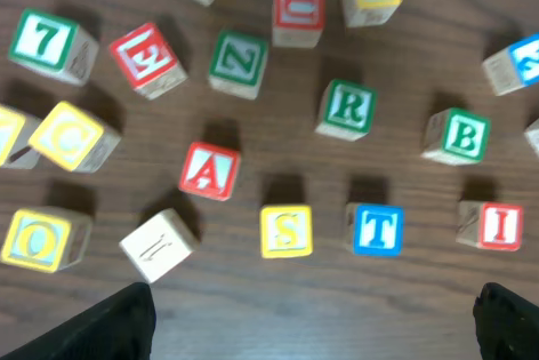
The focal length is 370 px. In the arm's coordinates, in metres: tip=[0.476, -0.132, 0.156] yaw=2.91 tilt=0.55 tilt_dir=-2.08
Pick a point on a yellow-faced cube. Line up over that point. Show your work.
Yellow-faced cube: at (284, 218)
Spot straight below the gripper: (273, 245)
Error right in the image ≈ 0.007 m
Error up in the image ≈ 0.016 m
Image right, in the arm's axes = (cos(yaw), sin(yaw)) = (cos(2.91), sin(2.91)) = (-0.973, 0.230)
Image up, in the arm's axes = (-sin(yaw), cos(yaw)) = (-0.230, -0.973)
Move = error right * image right + error up * image up = 0.007 * (-0.973, 0.230) + 0.016 * (-0.230, -0.973) = (-0.010, -0.014) m
New position = tip + move = (0.476, -0.132) + (-0.010, -0.014) = (0.466, -0.146) m
Distance to move = sqrt((-0.010)^2 + (-0.014)^2) = 0.017 m
Already lined up (within 0.02 m)? 0.017 < 0.02, so yes
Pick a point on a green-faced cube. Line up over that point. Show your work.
Green-faced cube: at (458, 129)
Spot straight below the gripper: (273, 245)
Error right in the image ≈ 0.118 m
Error up in the image ≈ 0.074 m
Image right, in the arm's axes = (cos(yaw), sin(yaw)) = (cos(2.91), sin(2.91)) = (-0.973, 0.230)
Image up, in the arm's axes = (-sin(yaw), cos(yaw)) = (-0.230, -0.973)
Move = error right * image right + error up * image up = 0.118 * (-0.973, 0.230) + 0.074 * (-0.230, -0.973) = (-0.132, -0.045) m
New position = tip + move = (0.476, -0.132) + (-0.132, -0.045) = (0.344, -0.177) m
Distance to move = sqrt((-0.132)^2 + (-0.045)^2) = 0.139 m
Already lined up (within 0.02 m)? 0.139 >= 0.02, so no
